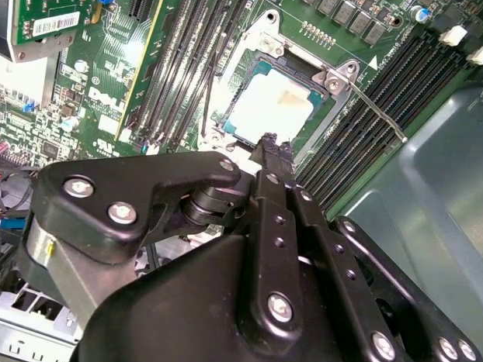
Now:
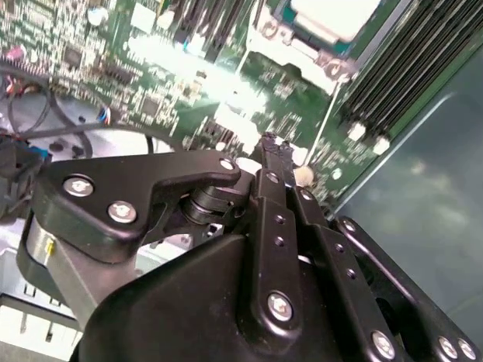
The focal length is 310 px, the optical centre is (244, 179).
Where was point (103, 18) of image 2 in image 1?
[75, 125]
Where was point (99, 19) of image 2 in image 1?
[71, 127]
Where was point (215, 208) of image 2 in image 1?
moved
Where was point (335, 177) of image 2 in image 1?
hidden
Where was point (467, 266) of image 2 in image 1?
hidden
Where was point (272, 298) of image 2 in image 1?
on the gripper
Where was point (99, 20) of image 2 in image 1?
[71, 127]
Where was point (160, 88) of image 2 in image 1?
hidden
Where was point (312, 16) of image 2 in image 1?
[249, 131]
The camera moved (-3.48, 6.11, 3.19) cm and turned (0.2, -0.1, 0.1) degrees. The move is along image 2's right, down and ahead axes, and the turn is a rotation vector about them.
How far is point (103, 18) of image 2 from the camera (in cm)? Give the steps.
Match in image 1: (75, 125)
Lens distortion: small
With the camera's turn undone = (75, 125) rotated by (-0.2, 0.1, -0.1) degrees = (76, 126)
Shift in y = 126 − 18 = 108 px
Pixels from centre = 126 − 179 = -53 px
Depth = (focal length × move down − pixels from centre × move ahead) / shift = (310 × 6.11 − (-53) × 3.19) / 108 = (1894.1 − (-169.07)) / 108 = 2063.17 / 108 = 19.1 cm
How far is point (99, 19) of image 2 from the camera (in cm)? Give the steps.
Match in image 1: (71, 127)
Lens distortion: small
With the camera's turn undone = (71, 127) rotated by (-0.2, 0.1, -0.1) degrees = (72, 128)
Shift in y = 128 − 19 = 109 px
Pixels from centre = 128 − 179 = -51 px
Depth = (focal length × move down − pixels from centre × move ahead) / shift = (310 × 6.11 − (-51) × 3.19) / 109 = (1894.1 − (-162.69)) / 109 = 2056.79 / 109 = 18.9 cm
